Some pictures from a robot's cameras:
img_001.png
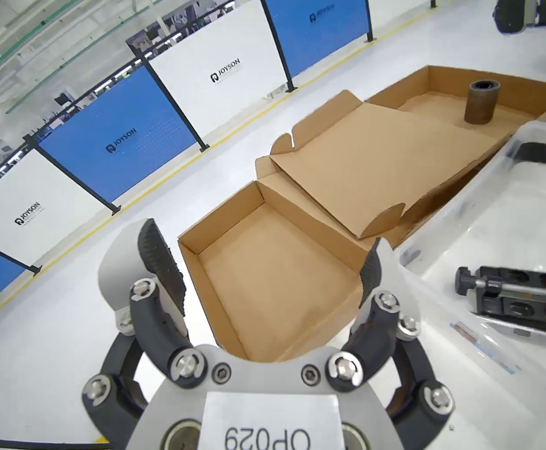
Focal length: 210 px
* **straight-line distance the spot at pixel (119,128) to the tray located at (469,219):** 2.85 metres
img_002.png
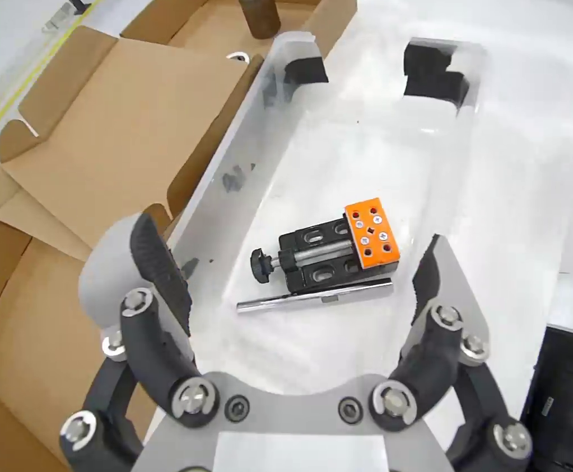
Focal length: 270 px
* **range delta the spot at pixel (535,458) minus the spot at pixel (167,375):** 0.40 metres
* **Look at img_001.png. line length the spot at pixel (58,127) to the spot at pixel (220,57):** 1.82 metres
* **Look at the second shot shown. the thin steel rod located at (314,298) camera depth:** 0.26 metres
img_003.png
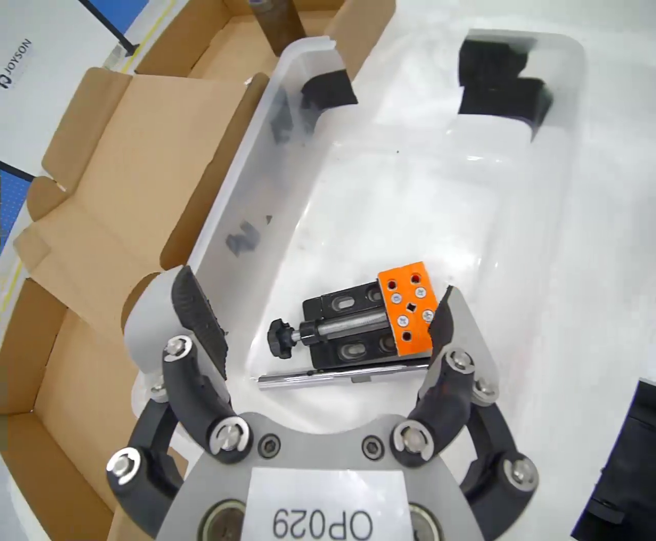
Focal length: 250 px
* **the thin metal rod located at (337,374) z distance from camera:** 0.20 metres
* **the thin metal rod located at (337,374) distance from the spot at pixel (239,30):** 0.54 metres
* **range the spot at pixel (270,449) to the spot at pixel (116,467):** 0.04 metres
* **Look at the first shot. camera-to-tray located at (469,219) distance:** 0.29 metres
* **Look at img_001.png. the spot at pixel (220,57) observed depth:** 2.19 metres
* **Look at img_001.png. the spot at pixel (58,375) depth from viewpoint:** 1.21 metres
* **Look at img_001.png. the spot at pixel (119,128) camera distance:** 2.12 metres
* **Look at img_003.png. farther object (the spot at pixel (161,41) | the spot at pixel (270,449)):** The spot at pixel (161,41)
